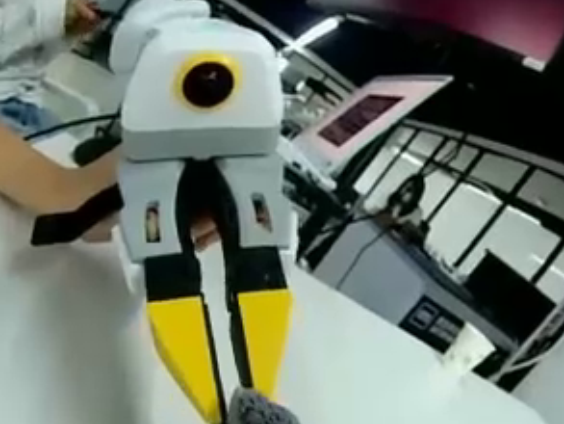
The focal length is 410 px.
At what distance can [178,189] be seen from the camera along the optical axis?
0.19 meters

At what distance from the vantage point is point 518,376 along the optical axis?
2.28 m

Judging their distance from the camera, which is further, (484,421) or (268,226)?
(484,421)

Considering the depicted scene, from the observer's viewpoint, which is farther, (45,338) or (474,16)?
(474,16)

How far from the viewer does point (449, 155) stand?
5.53m

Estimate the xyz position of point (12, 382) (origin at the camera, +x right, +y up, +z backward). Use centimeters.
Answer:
(-13.2, -7.2, -15.2)

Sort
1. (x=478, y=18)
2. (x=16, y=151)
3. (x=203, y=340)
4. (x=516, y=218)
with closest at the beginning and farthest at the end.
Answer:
(x=203, y=340), (x=16, y=151), (x=478, y=18), (x=516, y=218)

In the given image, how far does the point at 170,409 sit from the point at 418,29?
640mm

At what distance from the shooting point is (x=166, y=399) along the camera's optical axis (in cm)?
21.2

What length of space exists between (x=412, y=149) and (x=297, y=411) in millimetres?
6386

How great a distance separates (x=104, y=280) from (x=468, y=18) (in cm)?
57.9

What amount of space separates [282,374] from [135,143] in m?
0.22

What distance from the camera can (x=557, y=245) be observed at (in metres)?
3.40

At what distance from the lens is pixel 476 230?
14.637 feet

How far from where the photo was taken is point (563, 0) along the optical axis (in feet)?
1.38

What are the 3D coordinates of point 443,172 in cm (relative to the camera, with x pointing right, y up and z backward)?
(225.9, 62.3, -547.5)

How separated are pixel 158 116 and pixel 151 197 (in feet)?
0.12

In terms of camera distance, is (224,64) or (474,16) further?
(474,16)

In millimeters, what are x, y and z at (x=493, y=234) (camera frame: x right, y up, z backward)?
(2392, -176, -4207)

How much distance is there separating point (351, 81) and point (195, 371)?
637.3 centimetres

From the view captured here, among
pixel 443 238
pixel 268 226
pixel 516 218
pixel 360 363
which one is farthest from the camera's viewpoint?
pixel 443 238

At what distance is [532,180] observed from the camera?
4110 mm

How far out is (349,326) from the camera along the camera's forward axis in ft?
1.72
